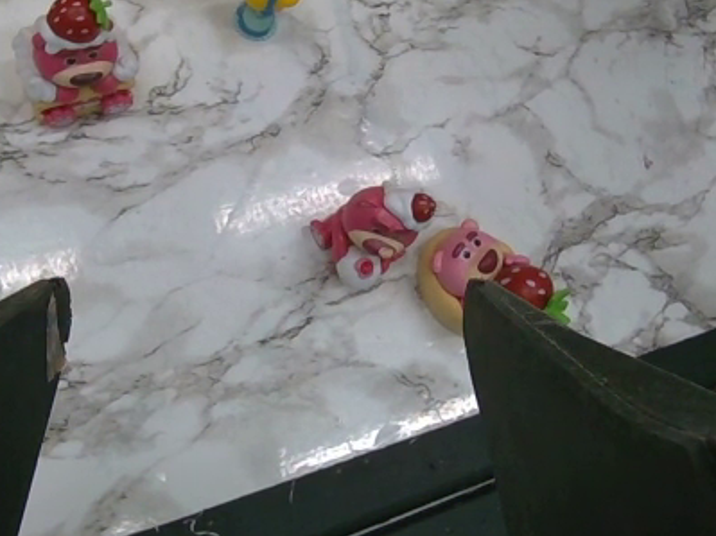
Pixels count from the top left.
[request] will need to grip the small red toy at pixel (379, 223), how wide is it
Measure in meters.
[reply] 0.039 m
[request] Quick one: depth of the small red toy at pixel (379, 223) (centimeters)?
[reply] 32.2 cm
